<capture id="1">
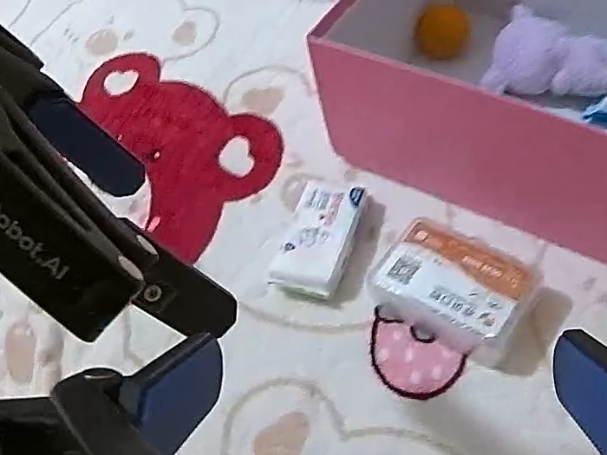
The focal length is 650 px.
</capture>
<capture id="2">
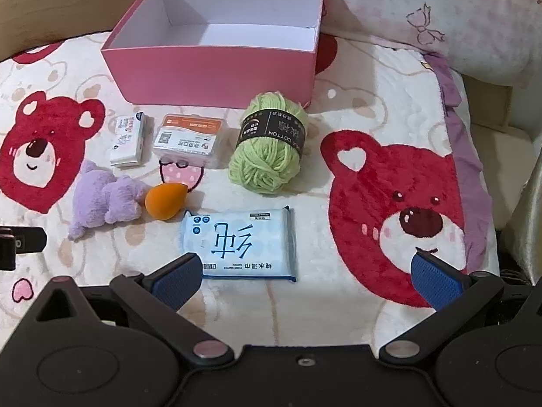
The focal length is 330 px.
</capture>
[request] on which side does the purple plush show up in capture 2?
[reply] left
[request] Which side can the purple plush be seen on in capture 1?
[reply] right
